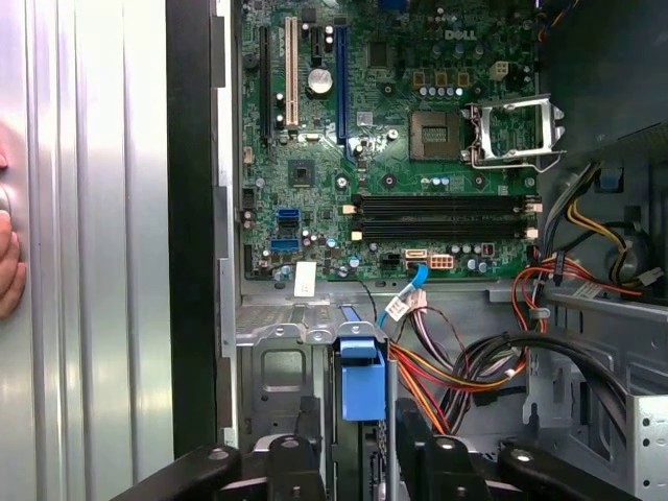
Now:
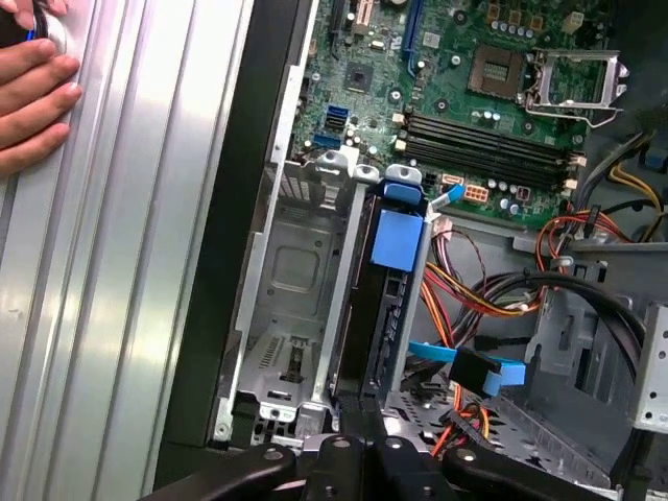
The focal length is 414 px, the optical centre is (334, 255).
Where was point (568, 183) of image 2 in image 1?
[529, 232]
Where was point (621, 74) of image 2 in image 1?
[556, 116]
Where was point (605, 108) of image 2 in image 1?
[549, 152]
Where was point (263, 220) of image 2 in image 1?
[229, 413]
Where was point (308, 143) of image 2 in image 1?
[266, 252]
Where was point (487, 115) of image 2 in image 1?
[436, 181]
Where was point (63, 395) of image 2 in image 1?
out of view
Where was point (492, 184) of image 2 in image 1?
[455, 249]
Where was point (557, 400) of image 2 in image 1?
[564, 449]
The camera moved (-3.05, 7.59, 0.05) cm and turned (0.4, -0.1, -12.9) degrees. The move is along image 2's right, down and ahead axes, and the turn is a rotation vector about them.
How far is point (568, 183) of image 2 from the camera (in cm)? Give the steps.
Match in image 1: (529, 232)
Lens distortion: small
Corrected for the turn = (529, 232) rotated by (-0.4, 0.1, 12.9) degrees = (530, 279)
Parallax in y = 279 - 183 = 96 px
Pixels from centre = 279 - 255 = 24 px
Depth = (focal length × move down - pixels from centre × move ahead) / parallax = (414 × 7.59 - 24 × 0.05) / 96 = (3142.26 - 1.2) / 96 = 3141.06 / 96 = 32.7 cm
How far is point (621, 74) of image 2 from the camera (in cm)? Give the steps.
Match in image 1: (556, 116)
Lens distortion: small
Corrected for the turn = (556, 116) rotated by (-0.4, 0.1, 12.9) degrees = (582, 172)
Parallax in y = 172 - 74 = 98 px
Pixels from centre = 172 - 255 = -83 px
Depth = (focal length × move down - pixels from centre × move ahead) / parallax = (414 × 7.59 - (-83) × 0.05) / 98 = (3142.26 - (-4.15)) / 98 = 3146.41 / 98 = 32.1 cm
